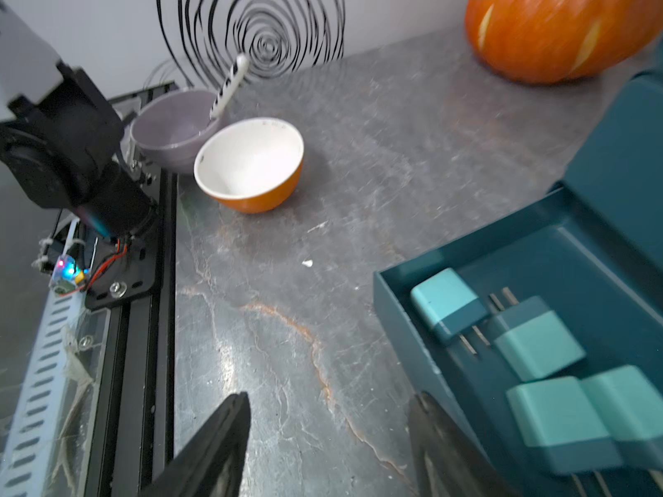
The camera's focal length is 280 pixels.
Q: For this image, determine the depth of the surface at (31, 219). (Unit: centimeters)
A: 34.8 centimeters
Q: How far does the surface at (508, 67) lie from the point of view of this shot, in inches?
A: 15.0 inches
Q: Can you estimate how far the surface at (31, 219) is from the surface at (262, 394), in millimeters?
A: 378 millimeters
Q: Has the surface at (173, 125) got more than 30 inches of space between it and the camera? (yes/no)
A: no
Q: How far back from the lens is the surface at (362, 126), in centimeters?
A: 38.9 centimeters
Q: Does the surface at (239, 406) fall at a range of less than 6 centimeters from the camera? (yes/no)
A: no
